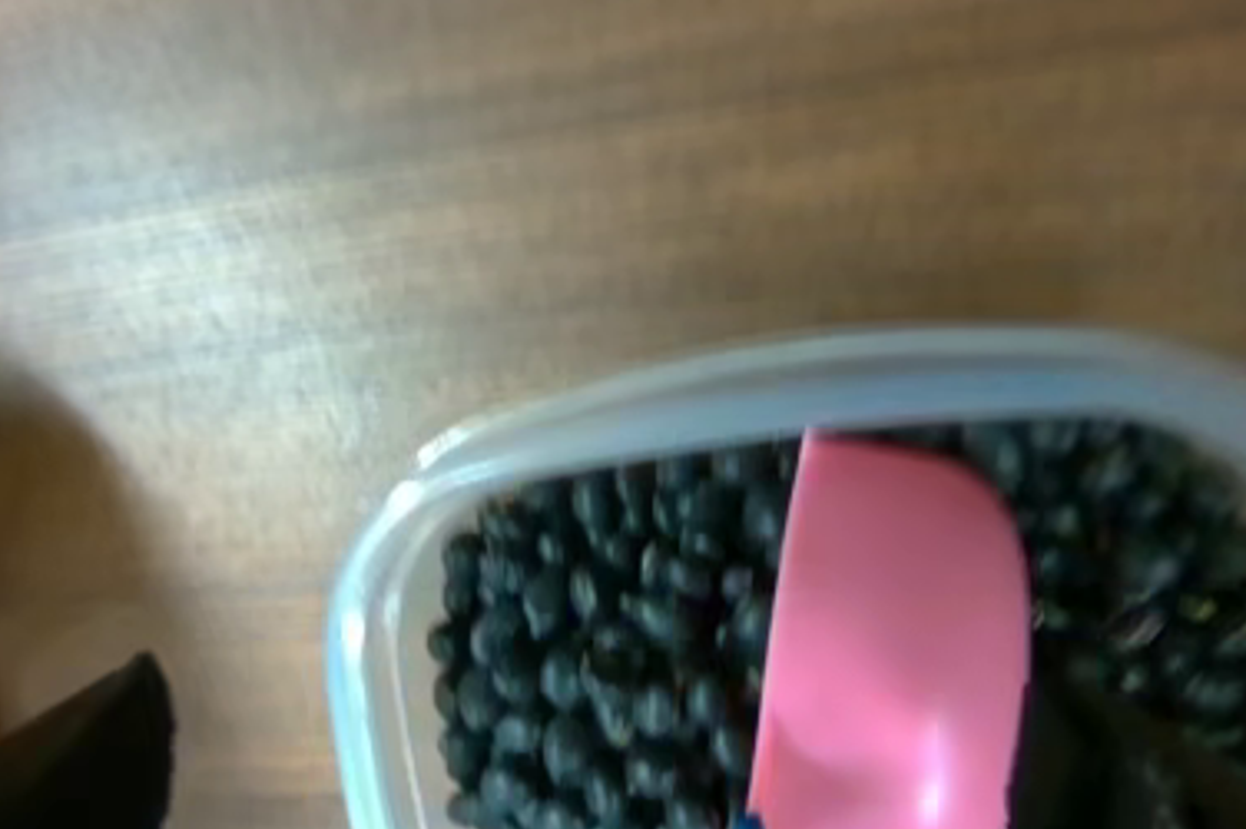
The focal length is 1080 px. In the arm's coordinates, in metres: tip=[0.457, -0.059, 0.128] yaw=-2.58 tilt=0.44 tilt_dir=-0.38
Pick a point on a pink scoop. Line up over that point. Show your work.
Pink scoop: pixel (903, 605)
Spot straight below the gripper: (745, 513)
Gap right in the picture ≈ 0.025 m
Gap up in the picture ≈ -0.006 m
Picture right, in the arm's axes = (cos(yaw), sin(yaw)) = (cos(-2.58), sin(-2.58)) = (-0.846, -0.533)
Picture up, in the arm's axes = (-sin(yaw), cos(yaw)) = (0.533, -0.846)
Move = gap right × picture right + gap up × picture up = 0.025 × (-0.846, -0.533) + (-0.006) × (0.533, -0.846) = (-0.024, -0.008) m
New position = tip + move = (0.457, -0.059) + (-0.024, -0.008) = (0.433, -0.067) m
Distance to move = √((-0.024)² + (-0.008)²) = 0.025 m
Lined up to begin with (within 0.02 m)? 0.025 ≥ 0.02, so no
